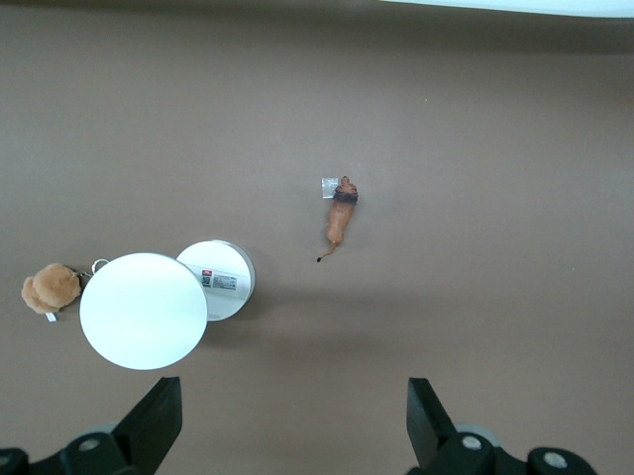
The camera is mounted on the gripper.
Please say if the lion statue @ (339, 212) is on the left or right of the tool.
Right
On the wrist camera, does the arm need to shift up or down to be pointed dead at the lion statue @ (339, 212)?
Up
How far in the gripper's pointing direction does the lion statue @ (339, 212) lie beyond the fingertips in millimetres?
371 mm
